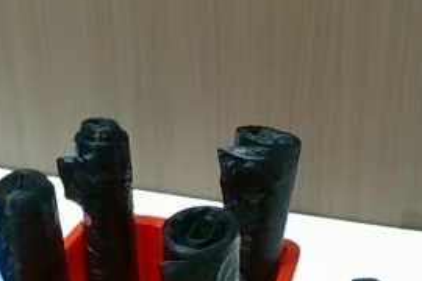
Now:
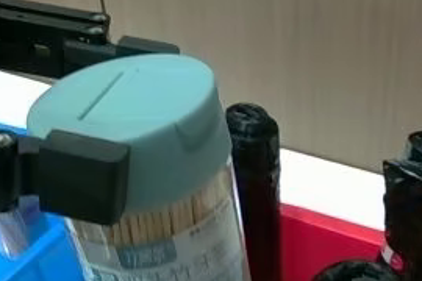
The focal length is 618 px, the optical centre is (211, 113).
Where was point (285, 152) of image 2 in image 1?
[134, 193]
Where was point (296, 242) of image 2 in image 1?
[150, 250]
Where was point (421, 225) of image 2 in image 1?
[252, 199]
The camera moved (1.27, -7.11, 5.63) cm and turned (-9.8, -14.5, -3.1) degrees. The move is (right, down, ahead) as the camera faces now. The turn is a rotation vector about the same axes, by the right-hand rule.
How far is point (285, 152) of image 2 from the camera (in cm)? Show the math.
Same point in image 1: (134, 193)
Lens distortion: small
Without the rotation = (134, 193) rotated by (9.8, 14.5, 3.1) degrees = (290, 86)
Shift in y = 86 − 152 = -66 px
Pixels from centre = 86 − 113 = -27 px
Depth = (focal length × move down − pixels from centre × move ahead) ÷ shift = (618 × (-7.11) − (-27) × 5.63) ÷ (-66) = (-4393.98 − (-152.01)) ÷ (-66) = -4241.97 ÷ (-66) = 64.3 cm
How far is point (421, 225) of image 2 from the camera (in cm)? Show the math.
Same point in image 1: (252, 199)
Lens distortion: small
Without the rotation = (252, 199) rotated by (9.8, 14.5, 3.1) degrees = (412, 100)
Shift in y = 100 − 225 = -125 px
Pixels from centre = 100 − 113 = -13 px
Depth = (focal length × move down − pixels from centre × move ahead) ÷ shift = (618 × (-7.11) − (-13) × 5.63) ÷ (-125) = (-4393.98 − (-73.19)) ÷ (-125) = -4320.79 ÷ (-125) = 34.6 cm
